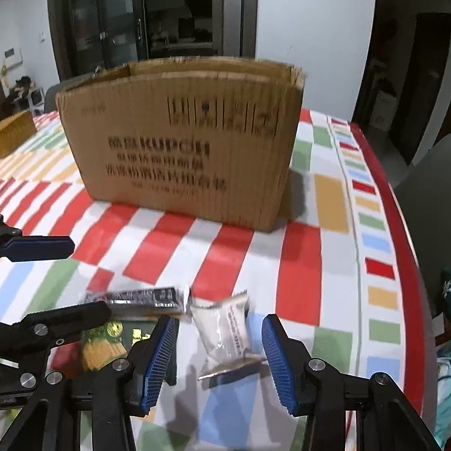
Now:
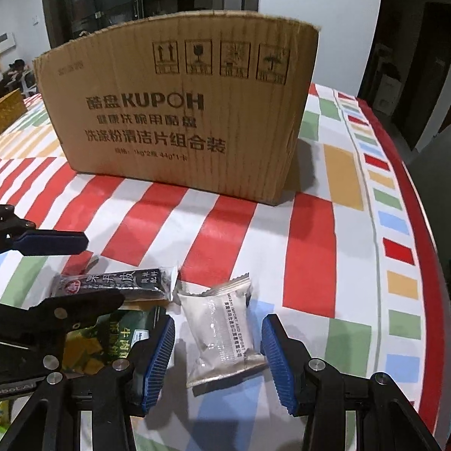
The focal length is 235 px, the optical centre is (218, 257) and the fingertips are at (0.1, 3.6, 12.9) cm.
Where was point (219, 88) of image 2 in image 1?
[222, 139]
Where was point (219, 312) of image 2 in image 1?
[223, 321]
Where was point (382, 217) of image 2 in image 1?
[365, 239]
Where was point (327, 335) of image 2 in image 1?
[312, 341]
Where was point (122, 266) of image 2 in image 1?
[142, 285]
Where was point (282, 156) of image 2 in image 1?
[274, 194]
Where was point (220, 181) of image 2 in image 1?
[223, 213]
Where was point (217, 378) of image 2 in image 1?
[222, 372]
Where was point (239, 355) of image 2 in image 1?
[239, 353]
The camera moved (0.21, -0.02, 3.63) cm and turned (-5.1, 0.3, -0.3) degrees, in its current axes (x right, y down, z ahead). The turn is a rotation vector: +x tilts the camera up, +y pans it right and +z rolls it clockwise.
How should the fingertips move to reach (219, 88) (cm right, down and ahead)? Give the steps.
Match in image 1: (222, 139)
Lens distortion: too large to triangulate
Depth by eye ≈ 11.4 cm
Right of the camera ≈ 0.1 cm
Down from the camera ≈ -10.1 cm
Offset = (right, down, depth) - fingertips = (0.1, -10.1, 11.4) - (0.1, 3.6, 12.9) = (0.0, -13.7, -1.5) cm
Between the fingers? no
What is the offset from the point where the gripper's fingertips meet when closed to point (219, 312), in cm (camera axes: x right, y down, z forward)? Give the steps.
Match in image 1: (223, 321)
Lens distortion: too large to triangulate
Depth by eye ≈ 12.3 cm
Right of the camera = (x - centre x) · depth / focal length = (219 - 218) · 12.3 / 235 = 0.1 cm
Down from the camera = (y - centre y) · depth / focal length = (312 - 257) · 12.3 / 235 = 2.9 cm
Offset = (right, down, depth) - fingertips = (0.1, 2.9, 12.3) - (0.1, 3.6, 12.9) = (0.0, -0.7, -0.6) cm
Between the fingers? yes
